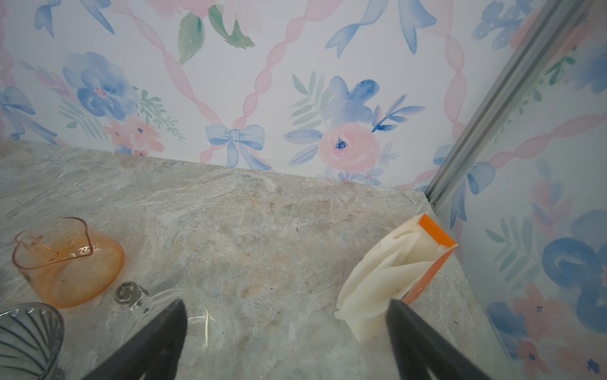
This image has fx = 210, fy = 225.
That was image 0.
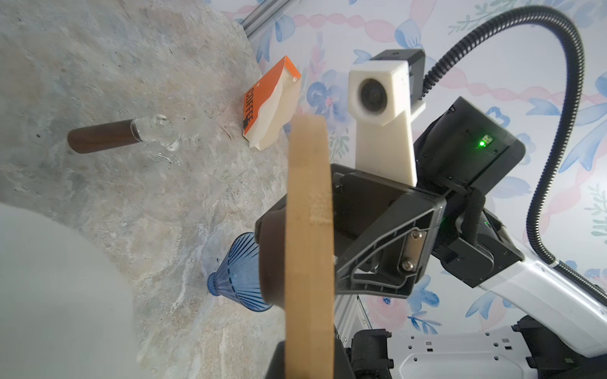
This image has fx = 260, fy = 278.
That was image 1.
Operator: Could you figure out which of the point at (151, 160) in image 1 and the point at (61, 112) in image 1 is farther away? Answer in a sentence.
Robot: That's the point at (151, 160) in image 1.
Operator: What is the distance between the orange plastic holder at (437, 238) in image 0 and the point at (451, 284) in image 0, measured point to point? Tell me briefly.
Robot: Somewhere around 15.8 cm.
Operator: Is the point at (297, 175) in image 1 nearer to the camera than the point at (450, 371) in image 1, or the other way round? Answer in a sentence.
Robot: I'd say the point at (297, 175) in image 1.
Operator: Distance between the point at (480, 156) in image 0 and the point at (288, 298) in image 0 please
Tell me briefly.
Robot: About 47.1 cm, straight-line.
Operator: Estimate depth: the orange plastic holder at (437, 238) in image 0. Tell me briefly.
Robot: Around 27.6 cm.
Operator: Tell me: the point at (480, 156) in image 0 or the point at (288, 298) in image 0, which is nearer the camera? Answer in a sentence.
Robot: The point at (288, 298) in image 0 is closest.
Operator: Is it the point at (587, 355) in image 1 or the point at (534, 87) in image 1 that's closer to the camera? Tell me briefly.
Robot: The point at (587, 355) in image 1.
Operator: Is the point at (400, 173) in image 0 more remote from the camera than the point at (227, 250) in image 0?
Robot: Yes.
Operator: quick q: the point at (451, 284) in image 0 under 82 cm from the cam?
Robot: Yes.
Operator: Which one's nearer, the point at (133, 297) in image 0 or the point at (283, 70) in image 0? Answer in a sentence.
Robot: The point at (133, 297) in image 0 is the nearer one.
